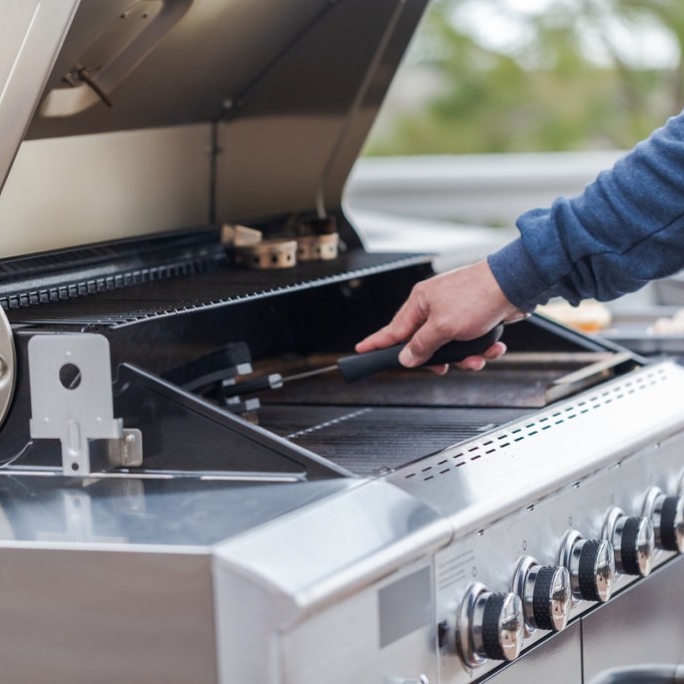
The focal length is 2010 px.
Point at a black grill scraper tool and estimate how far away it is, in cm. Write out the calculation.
Position in the image: (374, 365)
Edge pixels: (222, 389), (501, 335)
Apparent size = √((501 − 222)² + (389 − 335)²) = 284 px
Actual size ≈ 32.8 cm
Depth = focal length × actual size / apparent size = 2010 × 32.8 / 284 = 232.1 cm
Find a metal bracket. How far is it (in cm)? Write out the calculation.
Position in the image: (72, 396)
Edge pixels: (63, 335), (85, 473)
Apparent size = √((85 − 63)² + (473 − 335)²) = 140 px
Actual size ≈ 14.3 cm
Depth = focal length × actual size / apparent size = 2010 × 14.3 / 140 = 205.3 cm
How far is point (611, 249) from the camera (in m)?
2.37
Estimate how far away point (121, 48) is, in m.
2.36
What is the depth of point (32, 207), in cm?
238.0
